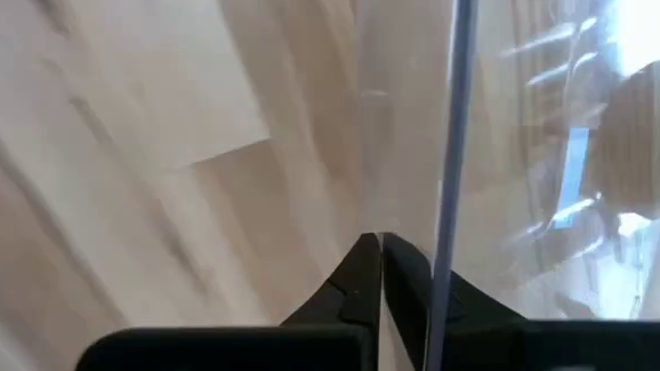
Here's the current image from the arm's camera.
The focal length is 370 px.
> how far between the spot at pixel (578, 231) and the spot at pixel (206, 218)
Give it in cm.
Approx. 17.6 centimeters.
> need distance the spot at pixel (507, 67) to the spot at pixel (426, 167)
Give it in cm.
Approx. 5.2 centimeters.
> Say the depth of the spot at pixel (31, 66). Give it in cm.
Approx. 13.0 centimeters.
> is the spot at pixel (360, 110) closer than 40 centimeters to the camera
Yes.
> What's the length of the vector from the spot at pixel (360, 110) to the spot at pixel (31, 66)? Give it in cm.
Approx. 11.4 centimeters.
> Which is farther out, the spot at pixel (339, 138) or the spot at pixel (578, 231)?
The spot at pixel (578, 231).
